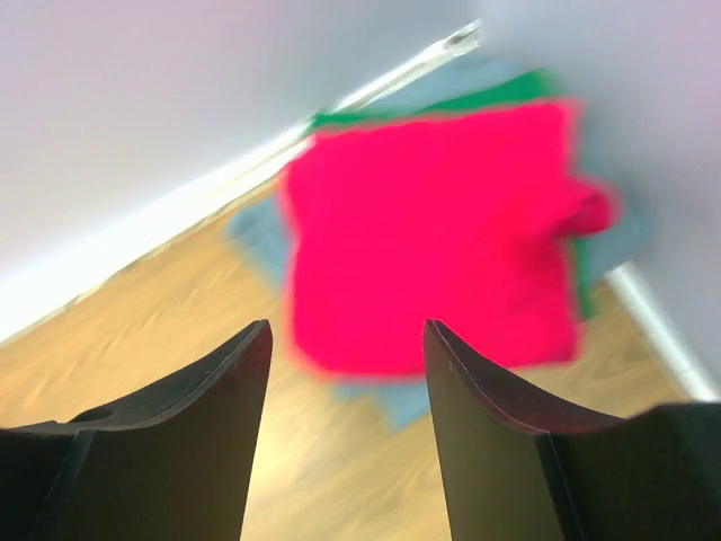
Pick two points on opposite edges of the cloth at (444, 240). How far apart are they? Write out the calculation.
Physical size ≈ 22.9 cm
Endpoints: (295, 253), (605, 228)
Size in pixels = √((605 − 295)² + (253 − 228)²) = 311 px
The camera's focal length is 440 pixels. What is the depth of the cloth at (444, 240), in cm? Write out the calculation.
Depth = focal length × physical size / size in pixels = 440 × 22.9 / 311 = 32.4 cm
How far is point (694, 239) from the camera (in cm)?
32.9
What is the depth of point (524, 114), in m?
0.30
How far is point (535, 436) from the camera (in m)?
0.05
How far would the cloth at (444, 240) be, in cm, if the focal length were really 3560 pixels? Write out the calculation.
Depth = focal length × physical size / size in pixels = 3560 × 22.9 / 311 = 262.1 cm
